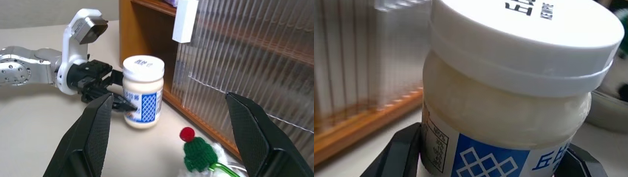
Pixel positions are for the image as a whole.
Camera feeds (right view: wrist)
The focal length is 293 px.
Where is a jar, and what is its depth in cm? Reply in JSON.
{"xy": [507, 108], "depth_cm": 7.3}
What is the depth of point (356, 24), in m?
0.142
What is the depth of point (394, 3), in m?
0.154
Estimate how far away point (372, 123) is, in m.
0.175
